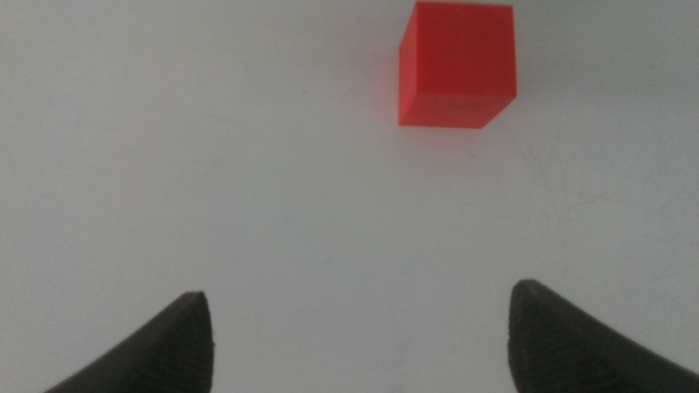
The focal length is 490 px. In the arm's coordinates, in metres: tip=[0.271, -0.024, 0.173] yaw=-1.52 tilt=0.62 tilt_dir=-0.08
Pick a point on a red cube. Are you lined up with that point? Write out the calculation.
Red cube: at (455, 63)
Spot straight below the gripper: (339, 315)
Gap right in the image ~ 0.058 m
Gap up in the image ~ 0.114 m
Image right, in the arm's axes = (cos(yaw), sin(yaw)) = (cos(-1.52), sin(-1.52)) = (0.051, -0.999)
Image up, in the arm's axes = (-sin(yaw), cos(yaw)) = (0.999, 0.051)
Move = gap right * image right + gap up * image up = 0.058 * (0.051, -0.999) + 0.114 * (0.999, 0.051) = (0.117, -0.052) m
Target = tip + move = (0.271, -0.024) + (0.117, -0.052) = (0.388, -0.076) m
Distance to move = sqrt(0.117**2 + (-0.052)**2) = 0.128 m
Lined up (within 0.02 m)? 0.128 >= 0.02, so no
